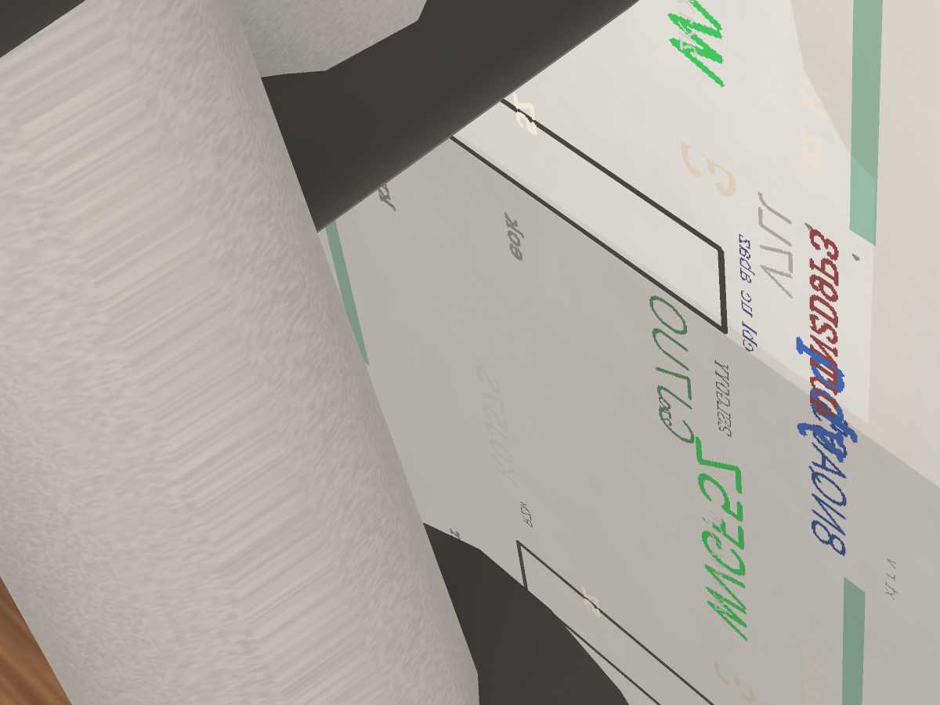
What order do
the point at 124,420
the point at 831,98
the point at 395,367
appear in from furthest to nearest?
the point at 395,367 > the point at 831,98 > the point at 124,420

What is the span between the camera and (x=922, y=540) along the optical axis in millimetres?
838

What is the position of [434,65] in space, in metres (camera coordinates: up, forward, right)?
(0.050, 0.392, -0.006)

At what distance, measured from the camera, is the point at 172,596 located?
332mm

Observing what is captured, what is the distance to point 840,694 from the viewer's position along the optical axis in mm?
974

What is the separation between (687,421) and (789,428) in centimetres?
7.3

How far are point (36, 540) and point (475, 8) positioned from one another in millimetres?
126

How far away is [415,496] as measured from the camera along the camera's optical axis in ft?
4.120

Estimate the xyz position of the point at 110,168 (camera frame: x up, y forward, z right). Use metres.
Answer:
(0.023, 0.286, -0.046)

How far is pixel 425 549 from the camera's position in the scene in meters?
0.375

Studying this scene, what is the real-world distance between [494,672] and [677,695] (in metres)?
0.739

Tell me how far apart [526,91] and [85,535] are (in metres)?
0.567

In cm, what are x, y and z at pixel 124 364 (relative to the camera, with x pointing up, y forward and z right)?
(-0.2, 30.3, -4.6)

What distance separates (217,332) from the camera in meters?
0.309

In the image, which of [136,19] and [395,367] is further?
[395,367]

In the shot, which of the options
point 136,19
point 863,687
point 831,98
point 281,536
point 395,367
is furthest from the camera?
point 395,367

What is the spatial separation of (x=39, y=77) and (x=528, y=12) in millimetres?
144

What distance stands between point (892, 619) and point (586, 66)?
0.254 meters

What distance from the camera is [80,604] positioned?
33.6 centimetres

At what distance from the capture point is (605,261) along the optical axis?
90.3 centimetres

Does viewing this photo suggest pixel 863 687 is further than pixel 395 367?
No

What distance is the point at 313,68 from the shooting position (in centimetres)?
37.3
